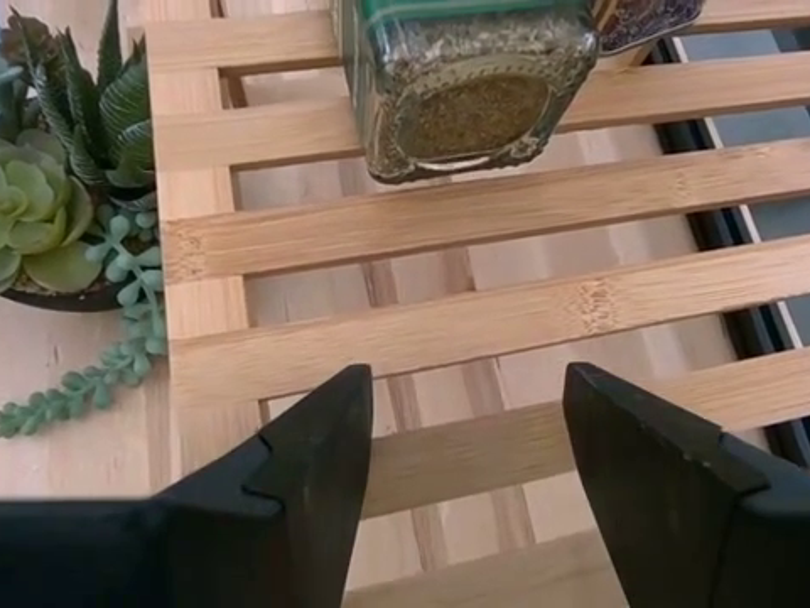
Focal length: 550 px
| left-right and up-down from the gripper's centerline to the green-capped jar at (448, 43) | 0.006 meters to the left / 0.064 meters up. |
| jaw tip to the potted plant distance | 0.188 meters. |
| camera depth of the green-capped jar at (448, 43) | 0.091 meters. |
